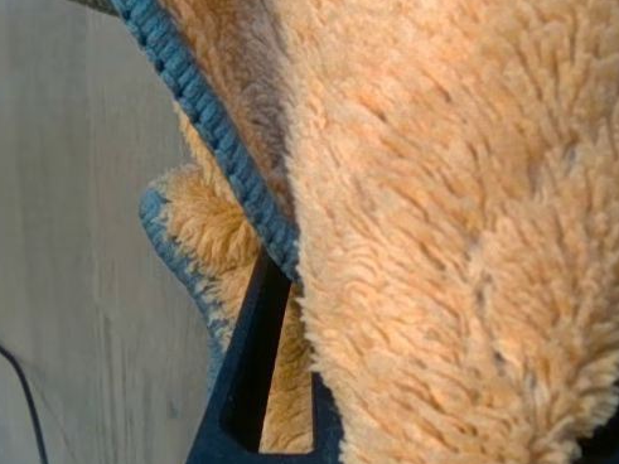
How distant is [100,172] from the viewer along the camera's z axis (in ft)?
1.515

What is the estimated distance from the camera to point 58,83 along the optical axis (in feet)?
1.598

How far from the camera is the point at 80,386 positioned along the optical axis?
58.5cm

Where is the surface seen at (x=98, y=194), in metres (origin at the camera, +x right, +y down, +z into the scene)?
(-0.121, -0.021, 0.468)

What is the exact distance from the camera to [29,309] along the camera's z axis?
2.130 feet

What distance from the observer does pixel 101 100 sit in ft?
1.436

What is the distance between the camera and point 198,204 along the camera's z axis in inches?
4.52

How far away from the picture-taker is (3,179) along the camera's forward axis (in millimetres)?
629

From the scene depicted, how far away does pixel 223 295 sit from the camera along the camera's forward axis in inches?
4.52

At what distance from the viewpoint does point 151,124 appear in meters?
0.400
